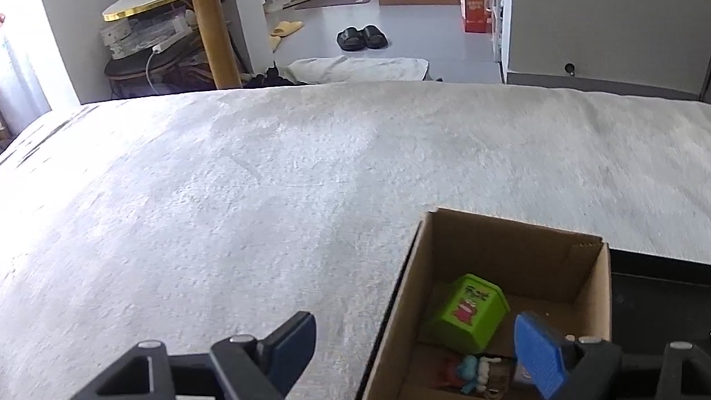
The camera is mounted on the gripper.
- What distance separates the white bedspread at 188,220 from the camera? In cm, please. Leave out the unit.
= 51.7
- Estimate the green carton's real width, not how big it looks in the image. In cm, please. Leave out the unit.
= 4.6
